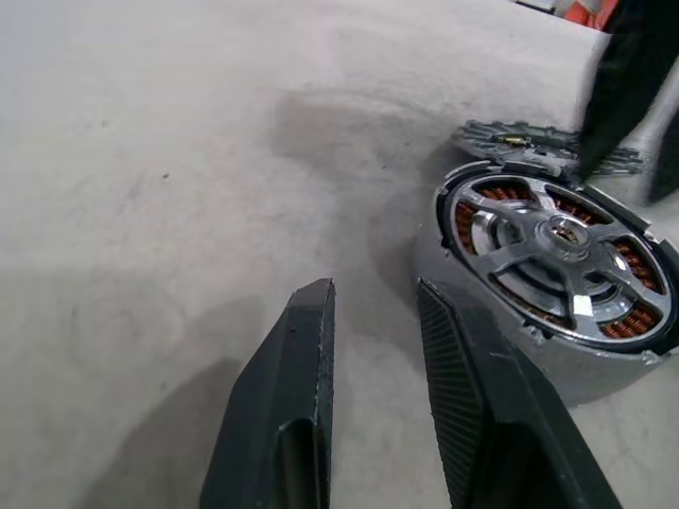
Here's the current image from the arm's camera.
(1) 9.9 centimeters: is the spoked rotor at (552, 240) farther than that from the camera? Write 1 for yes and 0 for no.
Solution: 1
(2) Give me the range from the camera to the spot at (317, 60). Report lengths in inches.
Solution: ~10.3 inches
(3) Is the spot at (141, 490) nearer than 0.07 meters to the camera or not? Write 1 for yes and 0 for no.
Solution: 0
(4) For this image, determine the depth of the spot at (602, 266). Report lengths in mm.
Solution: ~127 millimeters
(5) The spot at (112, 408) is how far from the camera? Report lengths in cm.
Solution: ~9.6 centimeters
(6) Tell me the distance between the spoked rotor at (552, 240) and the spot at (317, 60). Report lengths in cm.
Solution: ~19.5 centimeters
